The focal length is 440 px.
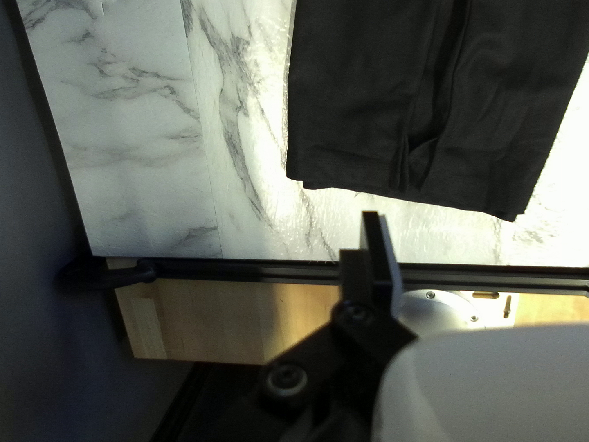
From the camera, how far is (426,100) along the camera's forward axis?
38.9 cm

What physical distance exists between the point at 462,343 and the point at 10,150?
503 millimetres

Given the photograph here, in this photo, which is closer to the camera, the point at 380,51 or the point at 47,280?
the point at 380,51

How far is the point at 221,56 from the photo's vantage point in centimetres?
41.7

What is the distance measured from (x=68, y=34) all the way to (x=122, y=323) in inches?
14.38

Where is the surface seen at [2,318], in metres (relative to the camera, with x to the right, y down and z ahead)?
(-0.287, 0.097, 0.459)

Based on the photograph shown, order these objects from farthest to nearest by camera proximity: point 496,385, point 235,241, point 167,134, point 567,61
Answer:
point 235,241 > point 167,134 > point 567,61 > point 496,385

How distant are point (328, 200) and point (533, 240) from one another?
209 millimetres

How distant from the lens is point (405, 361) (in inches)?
3.03

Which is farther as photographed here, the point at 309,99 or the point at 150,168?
the point at 150,168

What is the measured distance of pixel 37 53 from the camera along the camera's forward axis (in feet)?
1.473

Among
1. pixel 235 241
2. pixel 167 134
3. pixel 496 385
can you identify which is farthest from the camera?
pixel 235 241

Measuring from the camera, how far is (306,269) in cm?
48.6

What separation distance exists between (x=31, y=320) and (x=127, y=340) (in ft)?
0.590

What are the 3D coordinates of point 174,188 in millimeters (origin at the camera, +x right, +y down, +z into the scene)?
(-126, -34, 484)

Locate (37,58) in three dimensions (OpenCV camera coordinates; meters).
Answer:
(-0.245, -0.155, 0.451)

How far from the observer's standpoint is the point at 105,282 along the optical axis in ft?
1.645

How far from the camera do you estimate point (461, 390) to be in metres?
0.069

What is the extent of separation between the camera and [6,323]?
1.518 feet

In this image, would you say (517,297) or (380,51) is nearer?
(380,51)

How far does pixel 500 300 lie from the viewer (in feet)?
1.533

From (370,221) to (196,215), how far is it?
378 millimetres

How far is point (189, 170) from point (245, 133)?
2.92 inches
